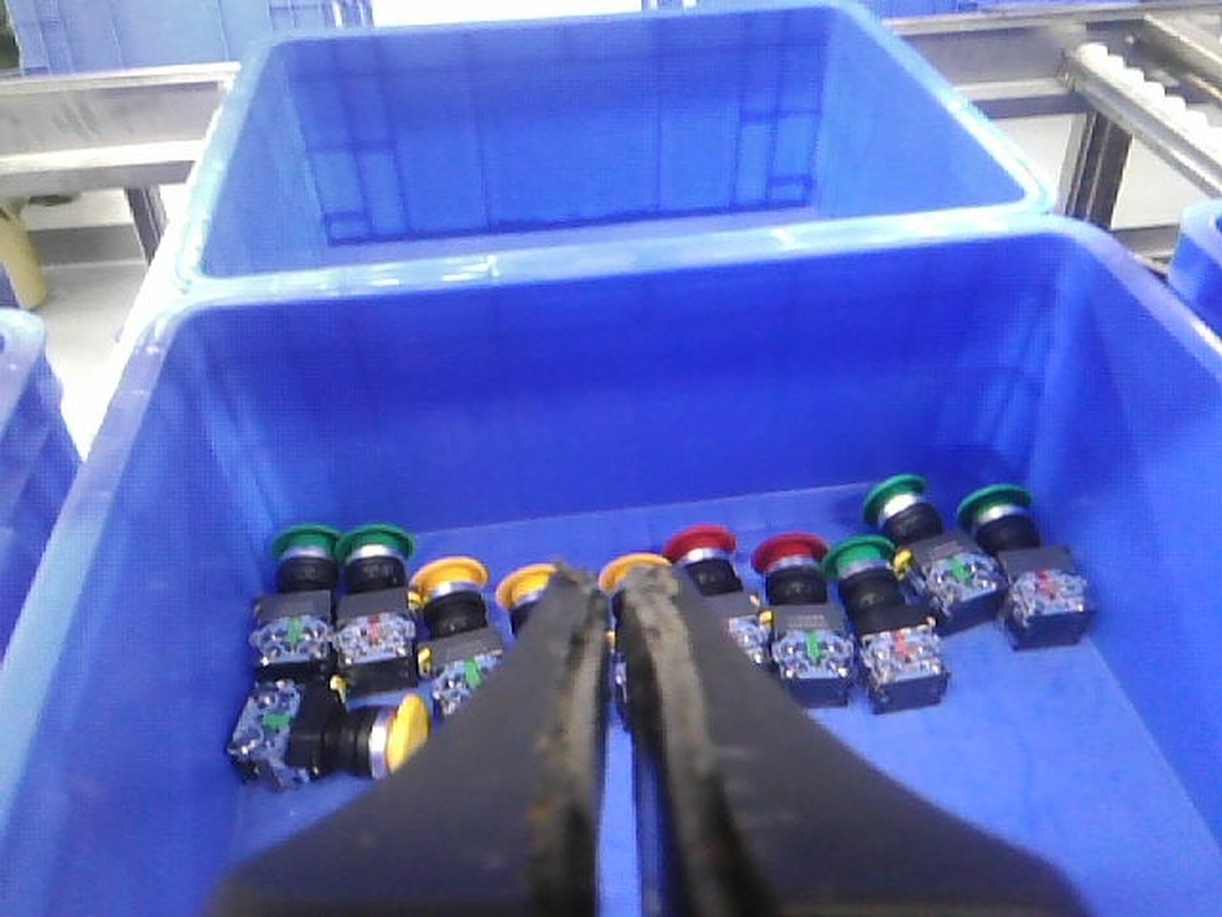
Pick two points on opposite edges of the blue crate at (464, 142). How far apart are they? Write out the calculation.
Actual size ≈ 43.1 cm
Edge pixels: (197, 172), (965, 102)
Size in pixels = √((965 − 197)² + (172 − 102)²) = 771 px
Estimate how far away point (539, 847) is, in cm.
6.1
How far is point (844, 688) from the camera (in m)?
0.424
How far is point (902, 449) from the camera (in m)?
0.521
